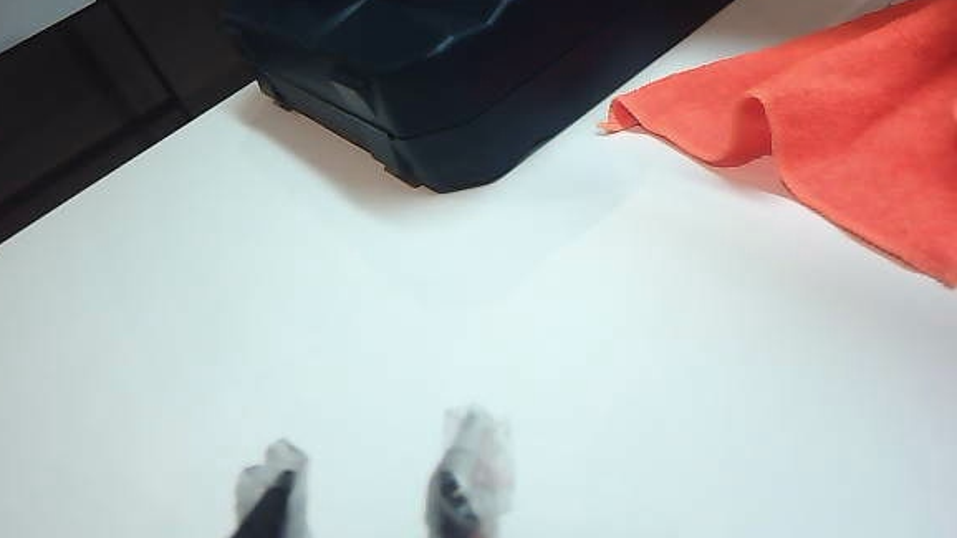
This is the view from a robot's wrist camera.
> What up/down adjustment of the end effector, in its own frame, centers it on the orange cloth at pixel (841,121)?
The gripper should go 6.6 centimetres down.
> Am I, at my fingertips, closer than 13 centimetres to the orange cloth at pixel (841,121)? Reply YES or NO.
NO
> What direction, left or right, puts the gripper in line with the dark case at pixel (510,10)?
Right.
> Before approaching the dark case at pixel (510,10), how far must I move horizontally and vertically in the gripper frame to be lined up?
Go 4.2 centimetres right and 4.9 centimetres down.
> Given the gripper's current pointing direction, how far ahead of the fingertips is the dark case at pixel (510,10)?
It's 33.9 centimetres.
